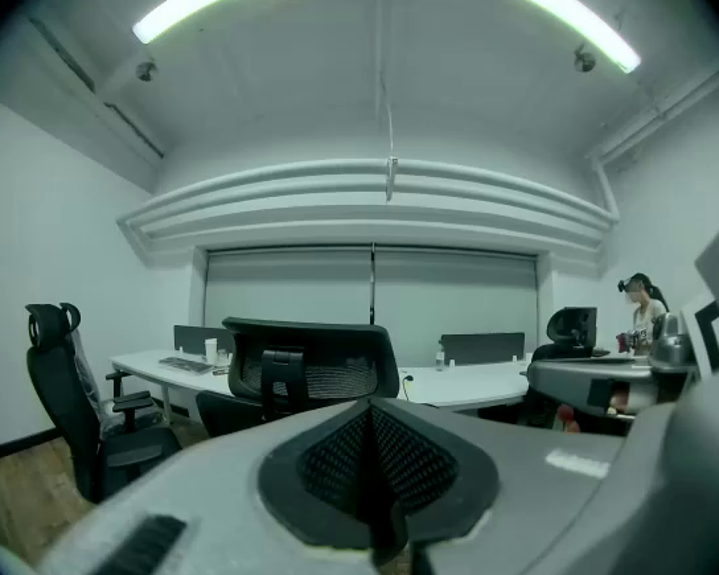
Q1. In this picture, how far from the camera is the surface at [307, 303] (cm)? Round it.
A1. Its depth is about 174 cm.

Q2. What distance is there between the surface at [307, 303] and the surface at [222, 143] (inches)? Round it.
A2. ~81 in

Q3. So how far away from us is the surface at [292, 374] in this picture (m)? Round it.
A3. Depth: 0.24 m.

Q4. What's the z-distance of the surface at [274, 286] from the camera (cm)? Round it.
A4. Maybe 178 cm.

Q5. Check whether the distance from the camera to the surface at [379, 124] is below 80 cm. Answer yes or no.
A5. No

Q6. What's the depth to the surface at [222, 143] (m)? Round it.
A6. I'd say 1.72 m.

